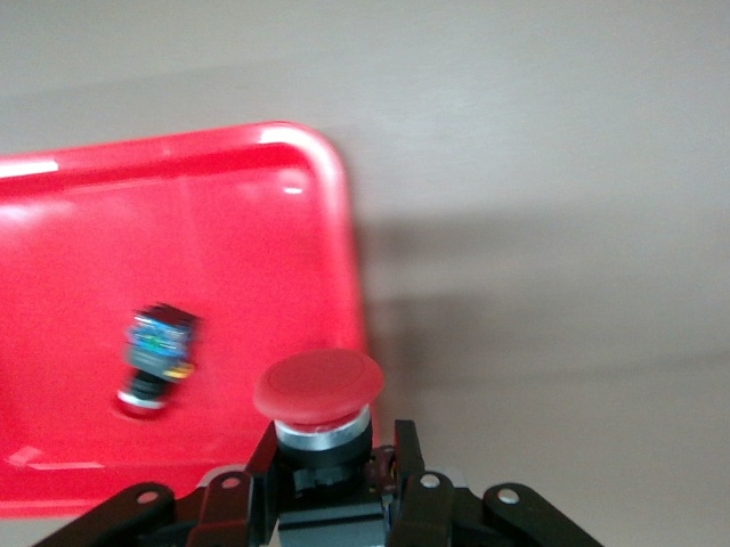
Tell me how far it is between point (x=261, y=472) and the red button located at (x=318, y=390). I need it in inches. 1.1 inches.
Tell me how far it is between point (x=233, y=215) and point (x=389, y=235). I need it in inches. 4.2 inches.
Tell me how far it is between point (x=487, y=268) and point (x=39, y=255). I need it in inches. 12.7 inches.
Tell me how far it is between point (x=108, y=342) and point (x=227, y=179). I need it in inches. 6.2 inches.
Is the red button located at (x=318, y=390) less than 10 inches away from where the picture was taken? Yes.
